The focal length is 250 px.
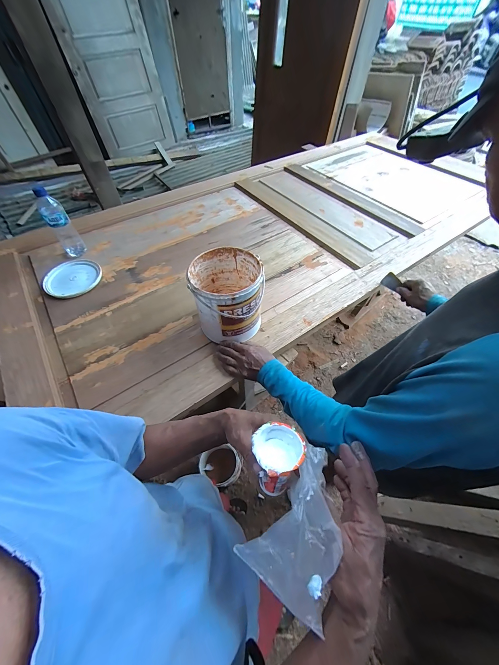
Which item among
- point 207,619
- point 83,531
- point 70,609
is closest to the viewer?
point 70,609

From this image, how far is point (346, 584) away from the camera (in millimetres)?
261

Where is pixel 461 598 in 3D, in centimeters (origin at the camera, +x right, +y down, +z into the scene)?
(76.0, 95.3, 88.6)

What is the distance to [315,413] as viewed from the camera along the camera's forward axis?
0.472m

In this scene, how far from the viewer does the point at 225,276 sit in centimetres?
71.5

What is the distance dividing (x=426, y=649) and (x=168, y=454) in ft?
4.345

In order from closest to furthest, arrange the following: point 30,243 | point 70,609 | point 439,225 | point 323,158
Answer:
1. point 70,609
2. point 30,243
3. point 439,225
4. point 323,158

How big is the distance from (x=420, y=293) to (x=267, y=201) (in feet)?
2.598

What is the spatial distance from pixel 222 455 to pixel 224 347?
89.5cm

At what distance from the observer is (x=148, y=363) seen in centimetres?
66.6

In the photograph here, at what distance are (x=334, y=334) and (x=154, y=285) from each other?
1.317 m

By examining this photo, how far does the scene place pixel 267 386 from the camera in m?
0.593

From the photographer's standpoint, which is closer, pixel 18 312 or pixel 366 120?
pixel 18 312

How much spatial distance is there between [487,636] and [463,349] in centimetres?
125.6

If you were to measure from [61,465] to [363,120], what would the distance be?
9.327 feet

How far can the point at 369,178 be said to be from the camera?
1.307m

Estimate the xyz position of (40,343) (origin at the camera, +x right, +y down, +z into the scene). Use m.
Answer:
(-0.586, 0.030, 0.694)

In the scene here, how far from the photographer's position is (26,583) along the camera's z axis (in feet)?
0.532

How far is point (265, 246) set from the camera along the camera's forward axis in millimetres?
956

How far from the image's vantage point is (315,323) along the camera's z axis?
733 millimetres

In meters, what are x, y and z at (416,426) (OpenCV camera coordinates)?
(0.193, 0.108, 0.286)

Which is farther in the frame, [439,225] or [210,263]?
[439,225]

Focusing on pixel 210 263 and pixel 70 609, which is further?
pixel 210 263
